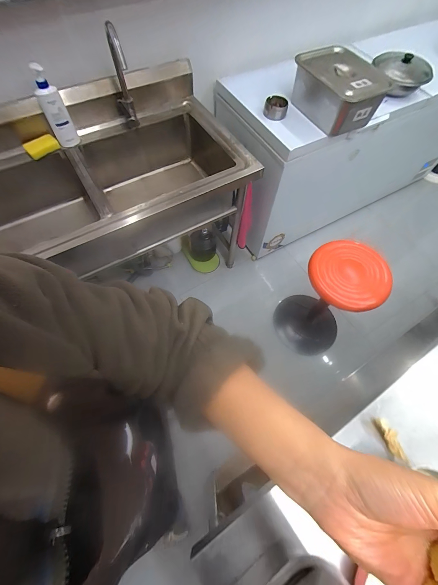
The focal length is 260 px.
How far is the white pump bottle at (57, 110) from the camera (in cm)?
84.7
